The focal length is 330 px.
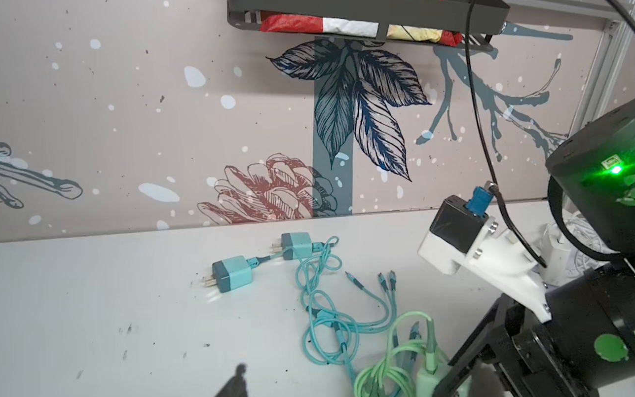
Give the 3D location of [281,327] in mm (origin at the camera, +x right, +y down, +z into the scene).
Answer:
(-42, 152, 428)

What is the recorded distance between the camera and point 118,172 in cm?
60.9

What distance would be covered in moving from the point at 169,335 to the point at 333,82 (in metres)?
0.458

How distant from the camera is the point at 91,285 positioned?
493 mm

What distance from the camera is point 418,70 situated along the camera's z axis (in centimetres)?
64.2

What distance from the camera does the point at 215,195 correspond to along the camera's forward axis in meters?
0.658

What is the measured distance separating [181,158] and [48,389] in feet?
1.171

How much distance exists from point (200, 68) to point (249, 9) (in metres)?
0.199

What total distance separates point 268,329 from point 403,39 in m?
0.410

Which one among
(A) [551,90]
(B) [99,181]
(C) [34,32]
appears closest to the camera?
(C) [34,32]

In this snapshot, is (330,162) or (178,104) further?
(330,162)

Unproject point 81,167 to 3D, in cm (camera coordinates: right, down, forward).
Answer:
(-38.1, -4.8, 59.4)

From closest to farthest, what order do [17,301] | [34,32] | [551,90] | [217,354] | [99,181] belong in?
1. [217,354]
2. [17,301]
3. [34,32]
4. [99,181]
5. [551,90]

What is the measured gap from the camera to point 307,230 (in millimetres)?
627

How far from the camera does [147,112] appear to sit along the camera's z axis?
582 millimetres

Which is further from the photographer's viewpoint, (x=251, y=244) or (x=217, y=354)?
(x=251, y=244)

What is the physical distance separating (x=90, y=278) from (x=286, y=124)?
14.69 inches

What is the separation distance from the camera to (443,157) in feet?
2.389

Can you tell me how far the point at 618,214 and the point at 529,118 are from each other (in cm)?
68.5

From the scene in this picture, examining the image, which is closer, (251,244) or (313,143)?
(251,244)

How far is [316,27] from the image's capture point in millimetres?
428

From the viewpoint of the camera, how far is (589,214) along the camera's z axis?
0.175 m

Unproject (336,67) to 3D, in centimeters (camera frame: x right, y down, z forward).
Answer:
(3.8, -22.6, 61.4)
